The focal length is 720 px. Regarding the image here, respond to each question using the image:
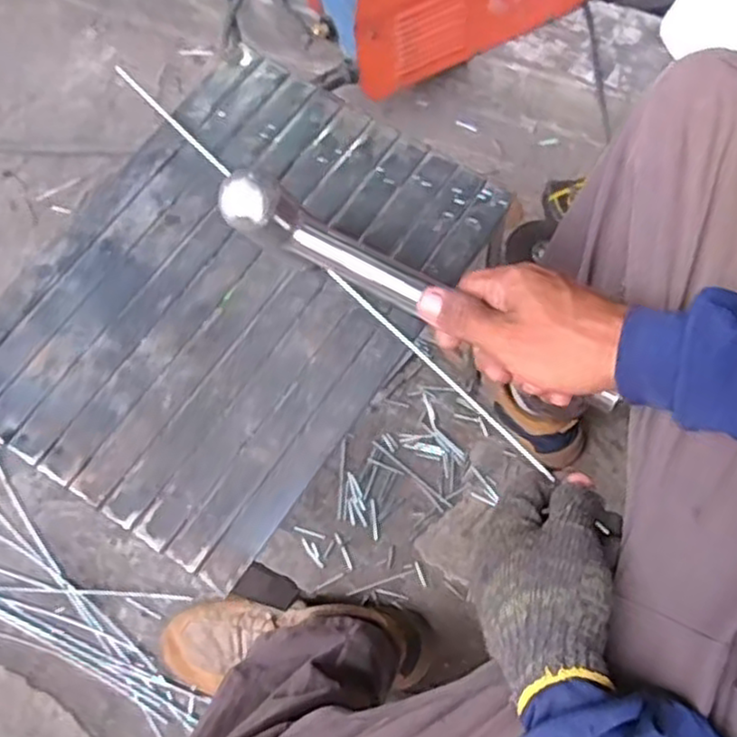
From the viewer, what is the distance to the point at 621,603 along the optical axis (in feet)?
1.27

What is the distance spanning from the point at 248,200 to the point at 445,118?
674mm

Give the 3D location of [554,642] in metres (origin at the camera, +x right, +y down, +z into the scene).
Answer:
(0.093, 0.136, 0.338)

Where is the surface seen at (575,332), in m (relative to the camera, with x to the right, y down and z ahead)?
(0.111, -0.019, 0.378)

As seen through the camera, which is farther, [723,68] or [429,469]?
[429,469]

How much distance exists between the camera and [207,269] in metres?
0.54

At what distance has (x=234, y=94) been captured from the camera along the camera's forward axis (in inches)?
23.43

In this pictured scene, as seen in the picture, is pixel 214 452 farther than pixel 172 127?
No

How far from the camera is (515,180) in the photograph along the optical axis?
101.1cm

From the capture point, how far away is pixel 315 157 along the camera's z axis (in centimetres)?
56.4

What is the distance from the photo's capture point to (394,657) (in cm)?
66.4

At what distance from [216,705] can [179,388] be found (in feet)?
0.88

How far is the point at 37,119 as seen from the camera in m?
1.11

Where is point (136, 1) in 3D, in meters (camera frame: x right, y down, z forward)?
(-0.315, -0.506, 1.123)

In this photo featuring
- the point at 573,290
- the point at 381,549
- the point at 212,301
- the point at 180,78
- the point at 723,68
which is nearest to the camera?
the point at 573,290

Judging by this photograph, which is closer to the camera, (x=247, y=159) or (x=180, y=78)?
(x=247, y=159)

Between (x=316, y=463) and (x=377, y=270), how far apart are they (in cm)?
12.9

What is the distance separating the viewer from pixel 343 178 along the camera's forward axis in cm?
55.5

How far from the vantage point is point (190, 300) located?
53.1 centimetres

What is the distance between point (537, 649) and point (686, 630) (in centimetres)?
9.1

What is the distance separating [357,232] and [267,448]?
17.2cm

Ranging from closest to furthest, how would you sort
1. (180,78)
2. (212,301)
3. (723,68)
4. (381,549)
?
1. (723,68)
2. (212,301)
3. (381,549)
4. (180,78)

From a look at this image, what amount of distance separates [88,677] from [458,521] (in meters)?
0.45
